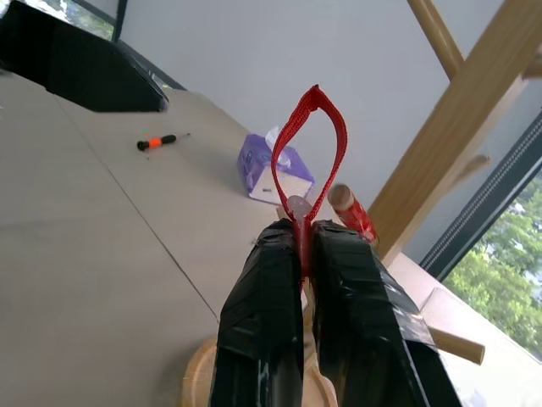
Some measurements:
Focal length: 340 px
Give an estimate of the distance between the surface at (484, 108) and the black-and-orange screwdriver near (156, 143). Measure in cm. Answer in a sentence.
From the surface at (484, 108) to the black-and-orange screwdriver near (156, 143) it is 46.9 cm.
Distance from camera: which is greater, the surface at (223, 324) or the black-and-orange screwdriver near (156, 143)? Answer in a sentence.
Between the surface at (223, 324) and the black-and-orange screwdriver near (156, 143), the object deeper in the scene is the black-and-orange screwdriver near (156, 143).
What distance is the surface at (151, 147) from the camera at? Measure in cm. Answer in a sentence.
In this image, the depth of the surface at (151, 147) is roughly 51.5 cm.
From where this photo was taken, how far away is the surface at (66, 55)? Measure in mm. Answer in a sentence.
The surface at (66, 55) has a depth from the camera of 132 mm.
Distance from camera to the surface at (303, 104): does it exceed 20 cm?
no
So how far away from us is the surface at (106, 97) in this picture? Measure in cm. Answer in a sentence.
From the lens, the surface at (106, 97) is about 13.6 cm away.
